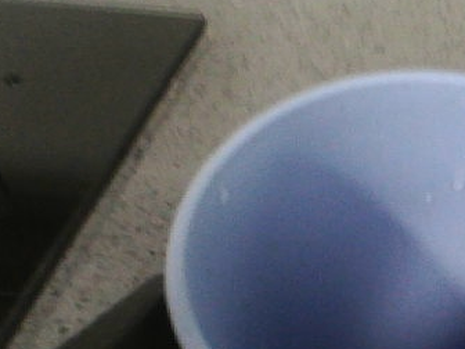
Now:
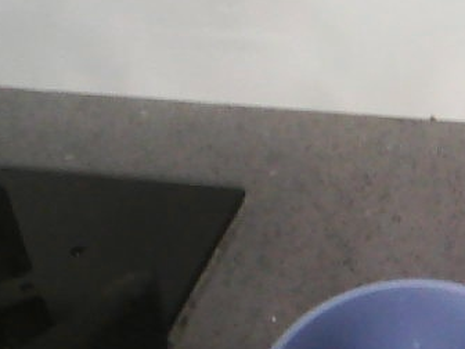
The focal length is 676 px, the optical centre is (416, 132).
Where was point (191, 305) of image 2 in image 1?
[146, 137]
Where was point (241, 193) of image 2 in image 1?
[201, 23]
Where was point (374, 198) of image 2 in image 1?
[354, 29]
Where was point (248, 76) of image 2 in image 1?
out of view
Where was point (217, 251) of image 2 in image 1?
[176, 83]
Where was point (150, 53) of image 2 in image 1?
out of view
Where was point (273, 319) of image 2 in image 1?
hidden
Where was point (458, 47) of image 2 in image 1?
out of view
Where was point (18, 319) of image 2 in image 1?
out of view
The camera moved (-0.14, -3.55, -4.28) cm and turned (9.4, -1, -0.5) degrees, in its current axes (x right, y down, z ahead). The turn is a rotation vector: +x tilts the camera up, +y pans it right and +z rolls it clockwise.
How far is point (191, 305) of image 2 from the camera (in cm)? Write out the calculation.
Match in image 1: (146, 137)
Lens distortion: small
With the camera's turn undone = (146, 137) rotated by (-9.4, 1, 0.5) degrees = (155, 246)
Parallax in y = 246 - 305 = -59 px
Pixels from centre = 246 - 132 = 114 px
Depth = (focal length · move down - pixels from centre · move ahead) / parallax = (676 · (-3.55) - 114 · (-4.28)) / (-59) = (-2399.8 - (-487.92)) / (-59) = -1911.88 / (-59) = 32.4 cm
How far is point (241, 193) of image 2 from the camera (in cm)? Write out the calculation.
Match in image 1: (201, 23)
Lens distortion: small
With the camera's turn undone = (201, 23) rotated by (-9.4, 1, 0.5) degrees = (217, 133)
Parallax in y = 133 - 193 = -60 px
Pixels from centre = 133 - 132 = 1 px
Depth = (focal length · move down - pixels from centre · move ahead) / parallax = (676 · (-3.55) - 1 · (-4.28)) / (-60) = (-2399.8 - (-4.28)) / (-60) = -2395.52 / (-60) = 39.9 cm
